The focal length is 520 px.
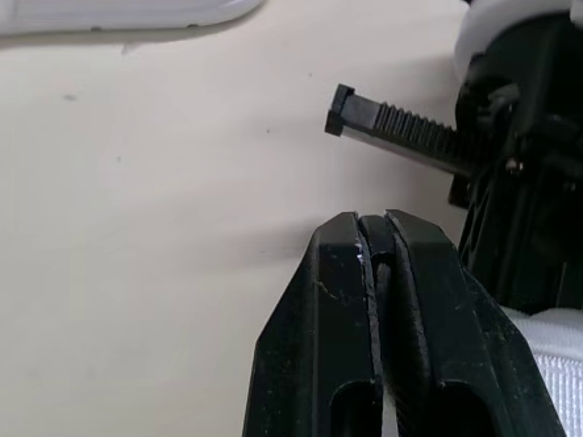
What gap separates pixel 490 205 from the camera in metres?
0.13

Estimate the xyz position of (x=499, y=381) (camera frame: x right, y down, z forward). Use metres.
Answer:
(0.024, 0.019, 0.060)

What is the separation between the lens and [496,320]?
0.222 feet

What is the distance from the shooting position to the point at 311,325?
0.07 metres

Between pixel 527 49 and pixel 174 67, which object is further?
pixel 174 67

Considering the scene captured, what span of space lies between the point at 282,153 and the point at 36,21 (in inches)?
5.15

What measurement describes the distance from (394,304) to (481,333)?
1.4cm

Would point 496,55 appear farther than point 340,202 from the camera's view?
No

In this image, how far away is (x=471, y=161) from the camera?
142 mm

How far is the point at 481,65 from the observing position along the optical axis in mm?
137

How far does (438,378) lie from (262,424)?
0.067 ft

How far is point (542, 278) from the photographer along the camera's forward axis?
0.12 metres

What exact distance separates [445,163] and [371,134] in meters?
0.02

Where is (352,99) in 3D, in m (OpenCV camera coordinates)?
(0.017, -0.034, 0.146)

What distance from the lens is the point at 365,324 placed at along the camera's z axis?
2.53 inches

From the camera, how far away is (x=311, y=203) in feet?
0.62

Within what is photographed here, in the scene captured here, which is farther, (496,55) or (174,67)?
(174,67)

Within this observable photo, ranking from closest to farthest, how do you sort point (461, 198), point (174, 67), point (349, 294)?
point (349, 294) < point (461, 198) < point (174, 67)

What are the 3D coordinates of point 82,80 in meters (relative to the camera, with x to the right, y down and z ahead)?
(-0.092, -0.061, 0.231)

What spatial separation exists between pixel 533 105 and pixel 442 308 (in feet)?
0.22

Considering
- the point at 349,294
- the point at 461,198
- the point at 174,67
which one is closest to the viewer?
the point at 349,294

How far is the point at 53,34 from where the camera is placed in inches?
9.68

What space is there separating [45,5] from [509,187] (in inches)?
8.28
